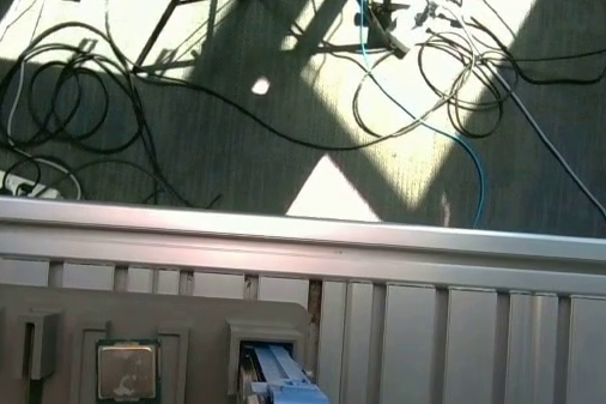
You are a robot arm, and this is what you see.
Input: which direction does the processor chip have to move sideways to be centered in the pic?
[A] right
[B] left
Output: A
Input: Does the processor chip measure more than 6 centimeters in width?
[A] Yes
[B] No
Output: B
